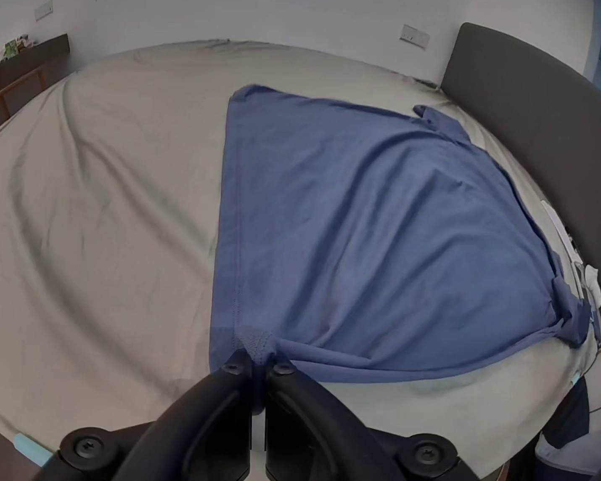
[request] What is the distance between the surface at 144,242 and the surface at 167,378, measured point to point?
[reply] Roughly 4.8 in.
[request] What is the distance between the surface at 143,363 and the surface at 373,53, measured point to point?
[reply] Roughly 60.4 in.
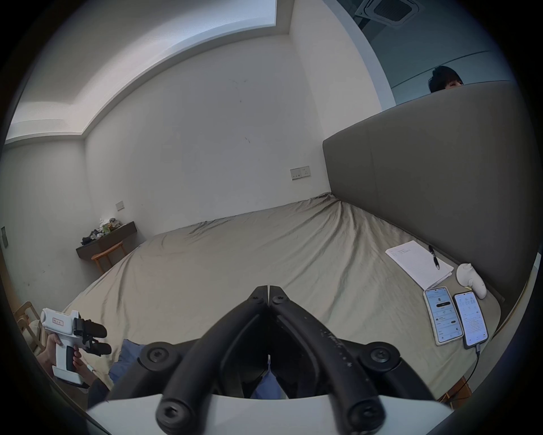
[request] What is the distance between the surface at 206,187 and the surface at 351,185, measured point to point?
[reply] Roughly 48.6 in.
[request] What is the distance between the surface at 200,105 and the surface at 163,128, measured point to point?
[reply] Roughly 18.0 in.
